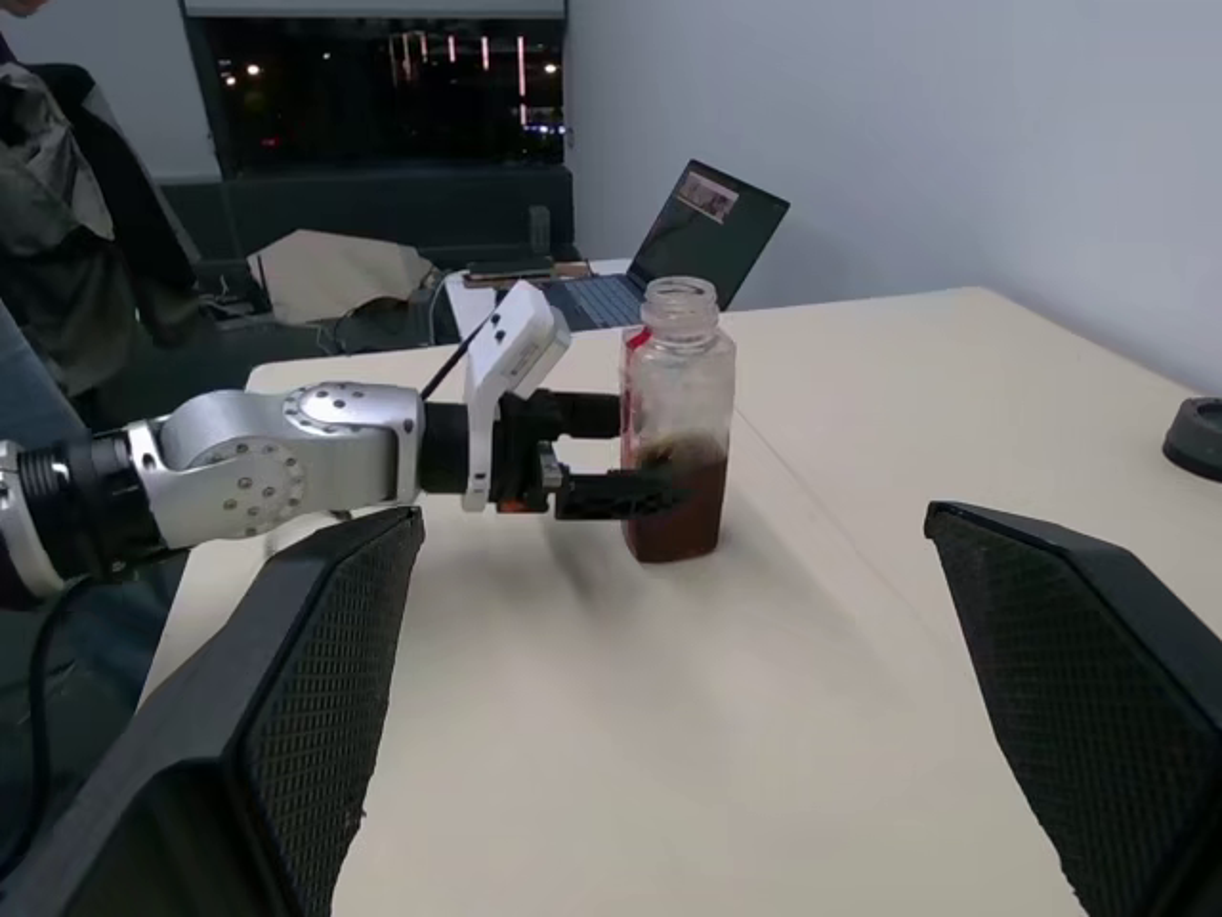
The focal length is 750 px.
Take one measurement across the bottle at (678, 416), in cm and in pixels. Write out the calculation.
Actual size ≈ 16.3 cm
Opposite edges: (678, 277), (678, 560)
Apparent size = 560 - 277 = 283 px
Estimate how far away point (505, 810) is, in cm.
31.1
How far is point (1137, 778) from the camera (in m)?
0.06
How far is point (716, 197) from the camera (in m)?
1.29
